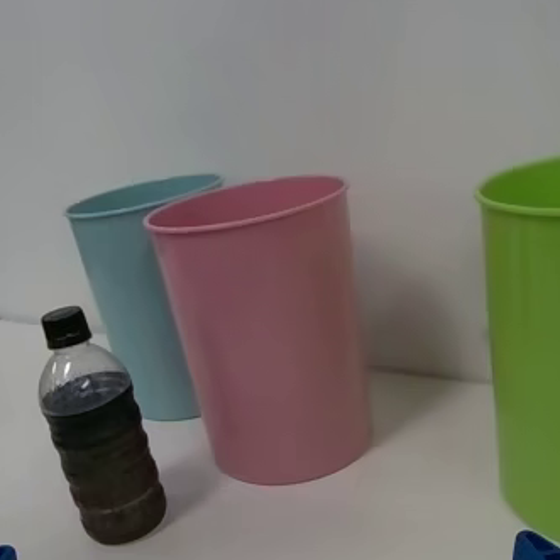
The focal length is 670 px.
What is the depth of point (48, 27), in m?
0.782
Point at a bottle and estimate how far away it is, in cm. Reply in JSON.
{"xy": [90, 408], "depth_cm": 46.7}
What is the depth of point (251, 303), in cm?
48.1
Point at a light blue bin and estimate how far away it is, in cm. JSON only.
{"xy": [124, 273], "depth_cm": 62.2}
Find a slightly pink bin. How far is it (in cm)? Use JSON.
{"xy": [264, 303], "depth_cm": 48.1}
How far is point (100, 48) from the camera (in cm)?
74.8
